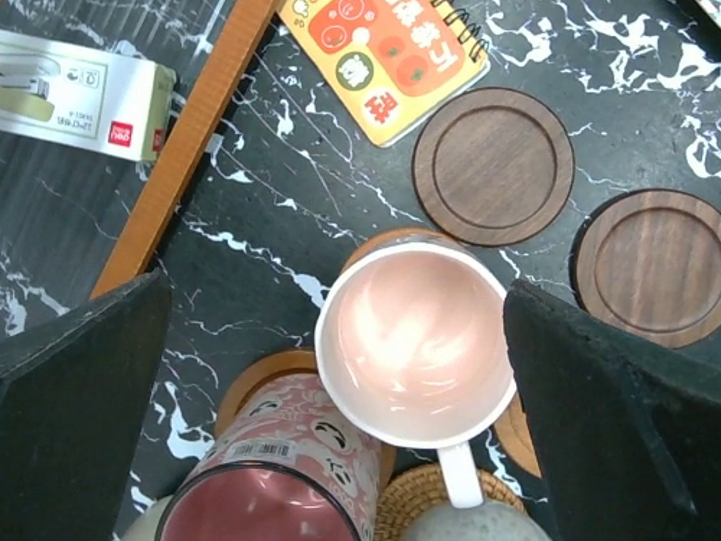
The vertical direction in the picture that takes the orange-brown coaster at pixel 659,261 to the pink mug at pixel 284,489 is down.
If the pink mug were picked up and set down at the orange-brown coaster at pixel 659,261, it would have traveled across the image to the right.
